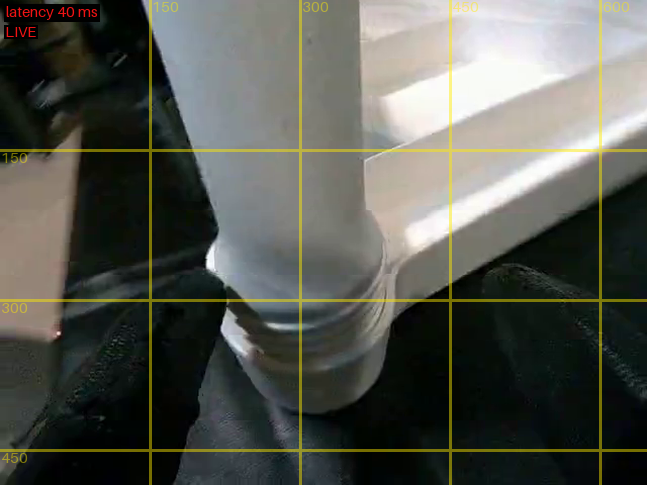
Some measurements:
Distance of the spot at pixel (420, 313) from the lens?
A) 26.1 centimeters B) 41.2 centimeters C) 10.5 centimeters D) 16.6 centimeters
D) 16.6 centimeters
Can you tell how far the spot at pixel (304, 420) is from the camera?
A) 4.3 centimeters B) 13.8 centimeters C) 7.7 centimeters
B) 13.8 centimeters
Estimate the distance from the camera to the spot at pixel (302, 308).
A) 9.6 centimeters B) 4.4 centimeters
A) 9.6 centimeters
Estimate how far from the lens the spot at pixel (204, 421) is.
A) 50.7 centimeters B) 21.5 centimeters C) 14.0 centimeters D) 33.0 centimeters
C) 14.0 centimeters
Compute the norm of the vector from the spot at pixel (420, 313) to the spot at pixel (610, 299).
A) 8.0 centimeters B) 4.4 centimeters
A) 8.0 centimeters
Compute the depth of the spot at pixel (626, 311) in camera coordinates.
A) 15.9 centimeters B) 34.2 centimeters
A) 15.9 centimeters
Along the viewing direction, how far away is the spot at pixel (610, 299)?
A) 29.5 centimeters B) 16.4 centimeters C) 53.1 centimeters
B) 16.4 centimeters
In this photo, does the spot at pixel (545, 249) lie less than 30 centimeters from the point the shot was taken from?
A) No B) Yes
B) Yes
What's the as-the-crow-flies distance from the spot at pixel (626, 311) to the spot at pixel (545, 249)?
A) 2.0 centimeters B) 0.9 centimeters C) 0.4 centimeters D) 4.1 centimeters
D) 4.1 centimeters
